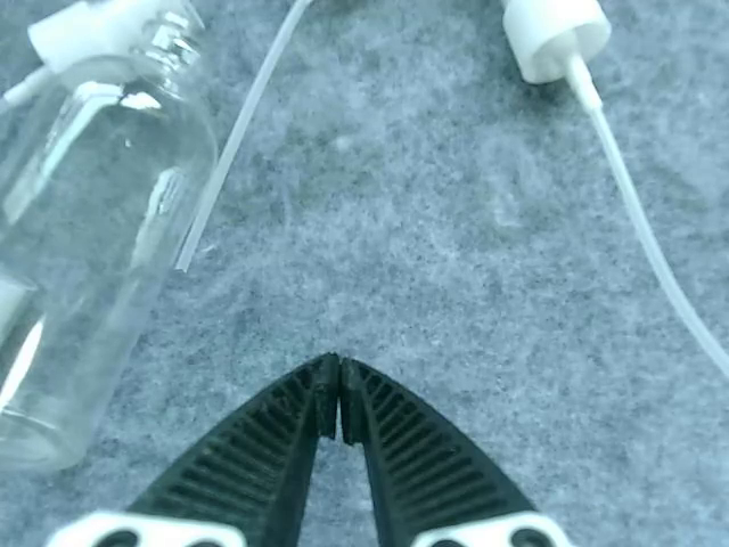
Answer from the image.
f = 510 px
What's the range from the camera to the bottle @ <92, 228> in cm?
It's about 14.3cm away.
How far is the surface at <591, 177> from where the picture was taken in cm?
Looks like 13.7cm.
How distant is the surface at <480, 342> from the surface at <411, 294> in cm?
2.2cm or so.
